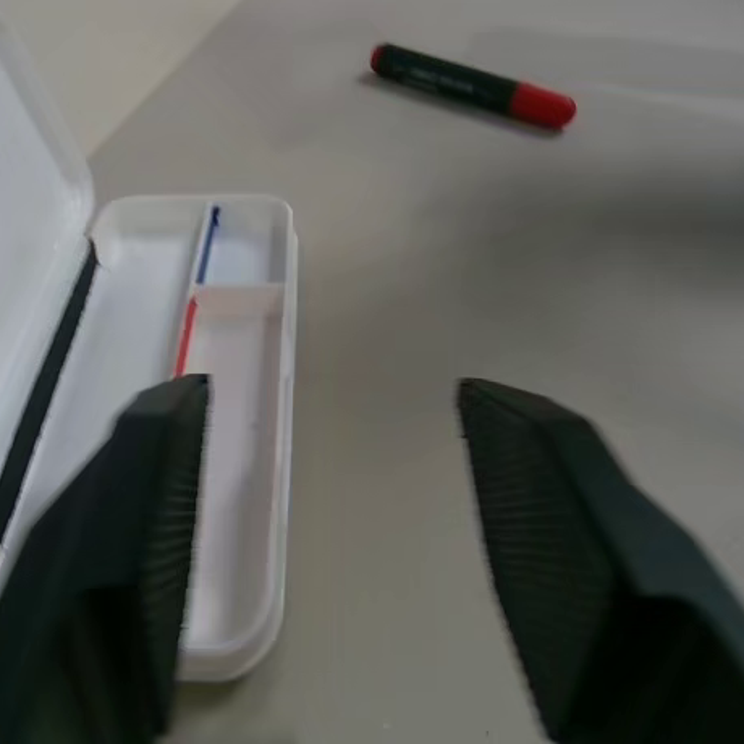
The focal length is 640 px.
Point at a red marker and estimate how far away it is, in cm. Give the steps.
Position in the image: (539, 105)
Endpoints: (373, 56), (573, 116)
Size in pixels = √((573 - 373)² + (116 - 56)²) = 209 px
True size ≈ 13.4 cm
Distance = focal length × true size / size in pixels = 640 × 13.4 / 209 = 41.0 cm
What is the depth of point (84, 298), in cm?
29.3
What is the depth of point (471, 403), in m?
0.096
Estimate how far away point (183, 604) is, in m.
0.076
